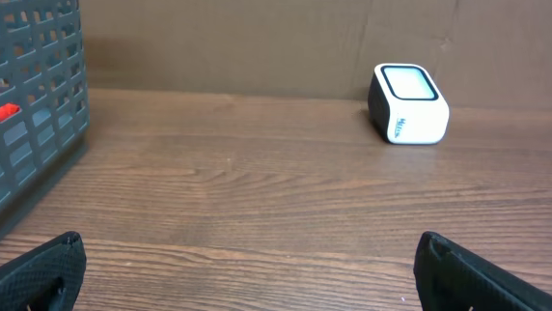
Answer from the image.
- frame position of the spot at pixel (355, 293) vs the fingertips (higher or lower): lower
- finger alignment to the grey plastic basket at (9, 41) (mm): left by 198 / up by 31
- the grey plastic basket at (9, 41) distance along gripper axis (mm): 198
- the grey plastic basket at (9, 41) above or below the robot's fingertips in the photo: above
